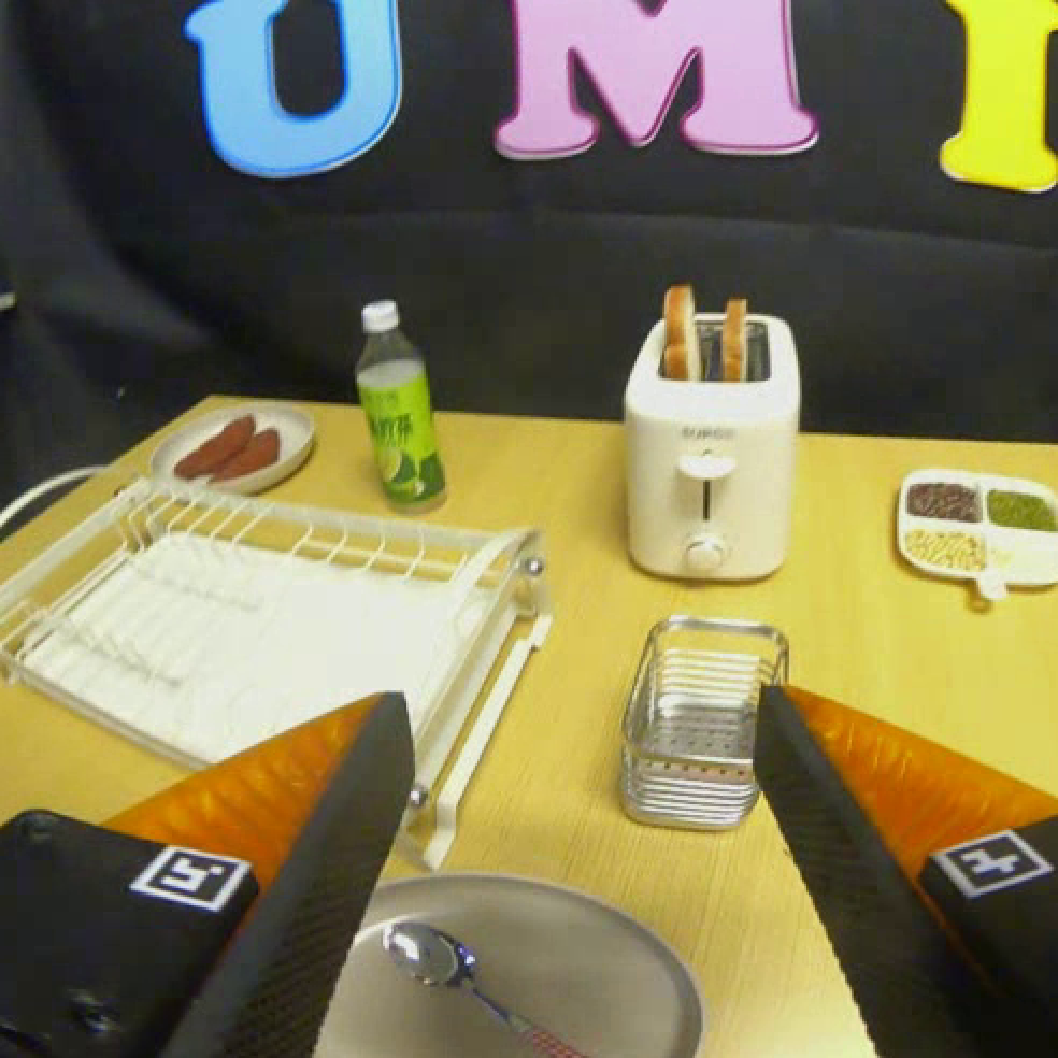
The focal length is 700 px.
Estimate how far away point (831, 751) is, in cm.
10.9
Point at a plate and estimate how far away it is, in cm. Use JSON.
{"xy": [284, 420], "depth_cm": 76.1}
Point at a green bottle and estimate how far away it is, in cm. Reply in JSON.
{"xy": [390, 366], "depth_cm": 55.6}
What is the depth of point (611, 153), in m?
0.691
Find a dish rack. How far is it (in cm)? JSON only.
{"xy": [218, 613], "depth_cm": 46.8}
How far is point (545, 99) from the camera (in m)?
0.666
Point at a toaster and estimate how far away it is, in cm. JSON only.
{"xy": [706, 424], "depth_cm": 44.7}
